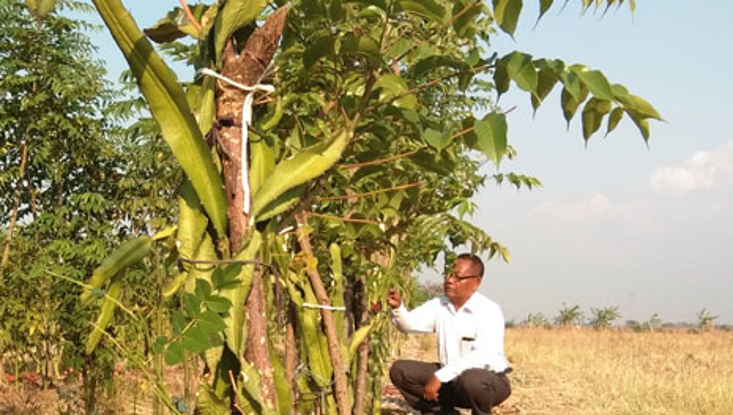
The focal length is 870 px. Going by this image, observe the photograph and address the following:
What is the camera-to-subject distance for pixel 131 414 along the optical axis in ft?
20.5

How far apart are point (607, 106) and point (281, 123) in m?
0.92

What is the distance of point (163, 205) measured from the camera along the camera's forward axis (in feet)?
19.7

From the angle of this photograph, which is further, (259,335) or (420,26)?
(420,26)

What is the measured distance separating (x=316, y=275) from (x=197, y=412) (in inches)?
20.0

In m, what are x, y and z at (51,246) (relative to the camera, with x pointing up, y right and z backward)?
(-0.27, -2.12, -6.02)

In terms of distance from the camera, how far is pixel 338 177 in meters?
2.94

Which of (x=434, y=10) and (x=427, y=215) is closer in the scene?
(x=434, y=10)

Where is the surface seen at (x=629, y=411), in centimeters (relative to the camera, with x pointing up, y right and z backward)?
(-141, 183, -598)

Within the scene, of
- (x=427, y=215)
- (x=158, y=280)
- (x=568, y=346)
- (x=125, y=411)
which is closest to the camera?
(x=427, y=215)

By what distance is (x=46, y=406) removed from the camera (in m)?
6.25

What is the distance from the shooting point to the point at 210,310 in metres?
1.69

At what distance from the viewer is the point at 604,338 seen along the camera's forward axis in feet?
59.0

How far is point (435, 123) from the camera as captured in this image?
204 centimetres

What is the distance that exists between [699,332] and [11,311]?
19300mm

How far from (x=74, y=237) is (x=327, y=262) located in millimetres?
3510

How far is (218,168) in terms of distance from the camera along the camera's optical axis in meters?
1.81

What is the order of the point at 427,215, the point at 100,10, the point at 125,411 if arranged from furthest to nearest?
the point at 125,411, the point at 427,215, the point at 100,10

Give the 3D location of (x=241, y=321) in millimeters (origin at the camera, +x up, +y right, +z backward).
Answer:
(-233, -255, -1812)

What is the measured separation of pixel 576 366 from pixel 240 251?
9.23m

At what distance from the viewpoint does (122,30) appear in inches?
64.0

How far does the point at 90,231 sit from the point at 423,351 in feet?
24.4

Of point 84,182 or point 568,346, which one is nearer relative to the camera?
point 84,182
